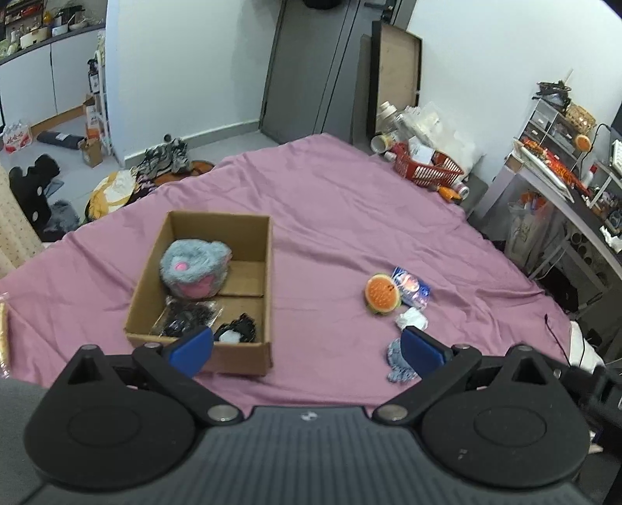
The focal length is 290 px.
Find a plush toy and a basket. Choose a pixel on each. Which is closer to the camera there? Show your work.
Plush toy: at (193, 265), depth ≈ 35.2 cm
Basket: at (446, 171), depth ≈ 71.8 cm
Compare the depths: 35.2 < 71.8
Closer to the camera: plush toy
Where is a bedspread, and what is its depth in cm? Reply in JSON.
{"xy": [346, 218], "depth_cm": 57.2}
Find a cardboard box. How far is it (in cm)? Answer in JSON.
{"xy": [91, 148], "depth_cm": 113.4}
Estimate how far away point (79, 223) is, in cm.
94.2
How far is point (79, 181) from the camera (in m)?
1.102
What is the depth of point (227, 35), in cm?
111.1
